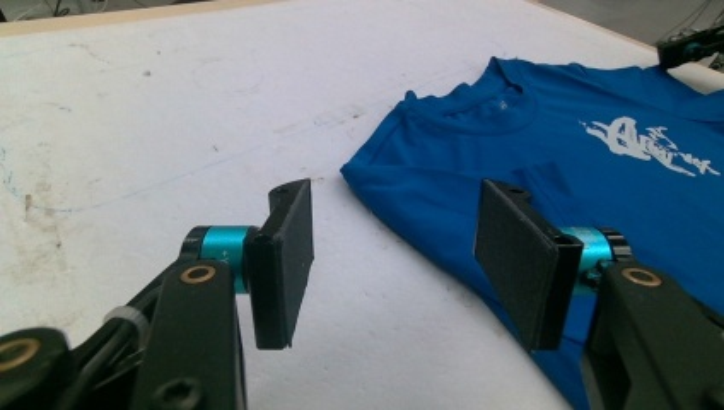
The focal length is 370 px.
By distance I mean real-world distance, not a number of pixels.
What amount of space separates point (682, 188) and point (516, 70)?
15.6cm

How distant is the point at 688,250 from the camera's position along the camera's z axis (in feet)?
0.671

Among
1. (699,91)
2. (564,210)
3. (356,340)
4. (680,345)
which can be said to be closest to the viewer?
(680,345)

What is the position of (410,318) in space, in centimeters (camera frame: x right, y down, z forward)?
(2.0, 4.8, 15.6)

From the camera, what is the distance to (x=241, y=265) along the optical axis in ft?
0.262

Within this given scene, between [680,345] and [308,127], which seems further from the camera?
[308,127]

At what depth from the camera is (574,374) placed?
0.142 metres

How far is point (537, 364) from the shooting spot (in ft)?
0.488

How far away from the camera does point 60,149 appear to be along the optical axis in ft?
0.648

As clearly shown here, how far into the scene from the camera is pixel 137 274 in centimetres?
15.2

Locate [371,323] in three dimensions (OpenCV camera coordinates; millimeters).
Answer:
(4, 48, 151)

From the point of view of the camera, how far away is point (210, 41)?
309 mm

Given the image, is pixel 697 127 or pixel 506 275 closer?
pixel 506 275

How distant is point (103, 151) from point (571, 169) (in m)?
0.282

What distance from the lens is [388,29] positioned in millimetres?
381

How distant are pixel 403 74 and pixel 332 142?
0.395ft

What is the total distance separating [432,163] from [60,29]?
309 millimetres
